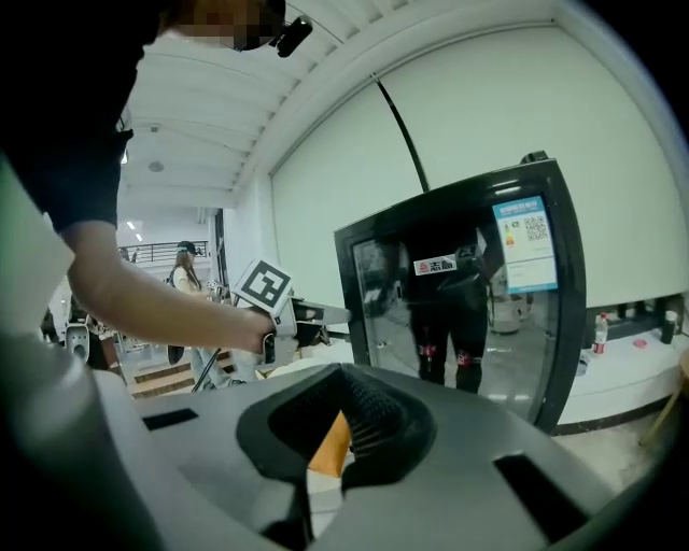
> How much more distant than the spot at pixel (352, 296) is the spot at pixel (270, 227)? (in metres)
1.53 m.
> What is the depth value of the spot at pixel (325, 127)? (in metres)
1.19 m.
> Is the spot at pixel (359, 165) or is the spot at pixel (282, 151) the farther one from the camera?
The spot at pixel (282, 151).
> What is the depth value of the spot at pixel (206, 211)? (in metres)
4.44 m.
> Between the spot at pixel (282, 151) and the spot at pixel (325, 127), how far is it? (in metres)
0.66 m.
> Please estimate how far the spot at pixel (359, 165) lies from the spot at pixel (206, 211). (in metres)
6.20 m.
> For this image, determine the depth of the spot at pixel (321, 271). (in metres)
1.42 m.
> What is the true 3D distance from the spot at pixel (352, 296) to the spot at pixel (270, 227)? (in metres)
1.90 m.
